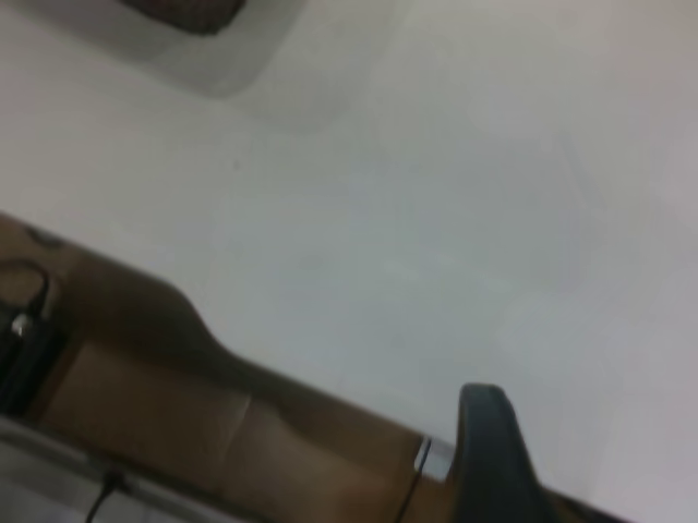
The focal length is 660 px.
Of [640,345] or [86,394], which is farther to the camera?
[86,394]

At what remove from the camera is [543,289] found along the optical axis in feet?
1.37

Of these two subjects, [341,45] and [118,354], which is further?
[118,354]

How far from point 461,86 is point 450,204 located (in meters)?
0.08

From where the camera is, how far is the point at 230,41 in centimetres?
44.8

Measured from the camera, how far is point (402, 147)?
436mm

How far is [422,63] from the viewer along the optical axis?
0.45 meters

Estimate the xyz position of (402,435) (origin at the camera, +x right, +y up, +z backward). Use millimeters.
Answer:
(37, -104, -411)

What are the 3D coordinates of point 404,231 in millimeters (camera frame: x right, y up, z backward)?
(39, 23, -422)

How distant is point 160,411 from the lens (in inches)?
47.66

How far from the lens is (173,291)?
16.07 inches

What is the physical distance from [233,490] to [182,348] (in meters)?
0.27

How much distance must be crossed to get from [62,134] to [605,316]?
0.36 meters

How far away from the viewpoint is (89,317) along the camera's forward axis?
1247 millimetres

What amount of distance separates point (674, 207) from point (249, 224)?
275 mm

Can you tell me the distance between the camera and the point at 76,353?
48.53 inches
